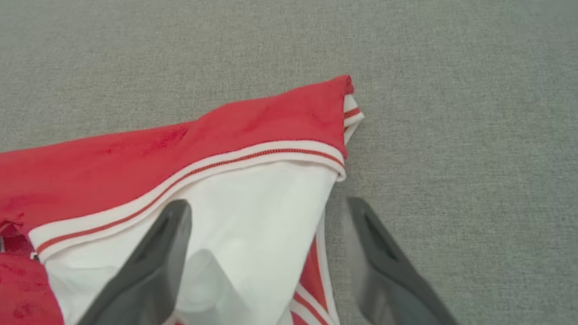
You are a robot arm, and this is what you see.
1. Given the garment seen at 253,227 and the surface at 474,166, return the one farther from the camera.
the surface at 474,166
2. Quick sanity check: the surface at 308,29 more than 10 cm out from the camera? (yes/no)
yes
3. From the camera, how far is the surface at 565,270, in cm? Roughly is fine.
about 18 cm
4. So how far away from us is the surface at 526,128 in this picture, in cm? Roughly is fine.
about 22 cm
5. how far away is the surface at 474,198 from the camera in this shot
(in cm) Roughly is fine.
about 20 cm
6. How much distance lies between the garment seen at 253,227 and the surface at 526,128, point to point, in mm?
about 167 mm
